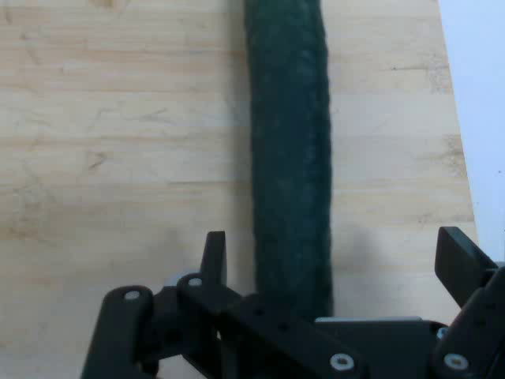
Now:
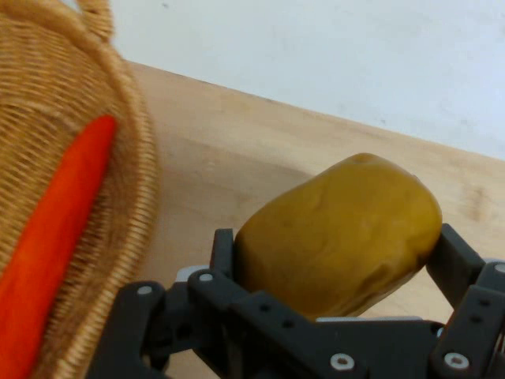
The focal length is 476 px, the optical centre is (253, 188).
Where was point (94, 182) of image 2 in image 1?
out of view
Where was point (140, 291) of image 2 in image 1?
on the gripper
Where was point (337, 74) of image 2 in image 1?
out of view
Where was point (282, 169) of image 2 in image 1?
out of view
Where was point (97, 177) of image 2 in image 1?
out of view
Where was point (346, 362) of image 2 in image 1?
on the gripper
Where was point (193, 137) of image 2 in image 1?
out of view
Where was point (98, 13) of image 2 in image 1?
out of view
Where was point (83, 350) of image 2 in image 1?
out of view
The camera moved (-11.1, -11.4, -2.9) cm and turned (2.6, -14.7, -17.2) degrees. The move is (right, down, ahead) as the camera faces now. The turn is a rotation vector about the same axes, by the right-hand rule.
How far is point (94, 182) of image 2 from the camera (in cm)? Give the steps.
Same point in image 1: out of view, so can't triangulate
Depth ~ 28.6 cm
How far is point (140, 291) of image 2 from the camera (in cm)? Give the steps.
Same point in image 1: it moves with the camera, so can't triangulate
Depth ~ 13.3 cm
